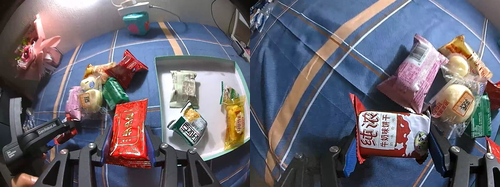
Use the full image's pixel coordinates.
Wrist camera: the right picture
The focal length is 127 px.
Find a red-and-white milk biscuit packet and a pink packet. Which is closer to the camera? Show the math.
Red-and-white milk biscuit packet: pixel (391, 134), depth ≈ 10.2 cm
Pink packet: pixel (414, 75), depth ≈ 15.5 cm
Comparison: 10.2 < 15.5
Closer: red-and-white milk biscuit packet
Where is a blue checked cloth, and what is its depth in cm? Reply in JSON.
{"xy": [322, 20], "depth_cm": 18.3}
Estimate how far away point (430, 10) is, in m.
0.23
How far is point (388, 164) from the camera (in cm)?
16.5
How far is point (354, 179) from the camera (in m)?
0.15
